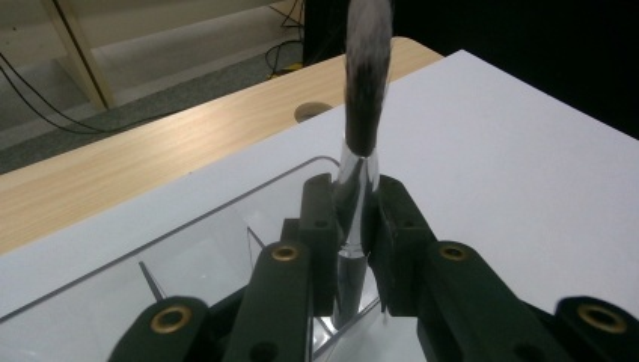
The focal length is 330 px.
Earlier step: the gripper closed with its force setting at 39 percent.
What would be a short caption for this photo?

Gripper holding a brush over a clear tray

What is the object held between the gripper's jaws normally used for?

It is normally used for applying makeup or powder.

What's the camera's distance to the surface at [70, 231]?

The surface at [70, 231] appears at a camera distance of 21.5 cm.

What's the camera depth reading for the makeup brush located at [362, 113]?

From the lens, the makeup brush located at [362, 113] is about 6.9 cm away.

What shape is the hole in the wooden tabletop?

The hole is round.

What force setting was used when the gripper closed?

39 percent

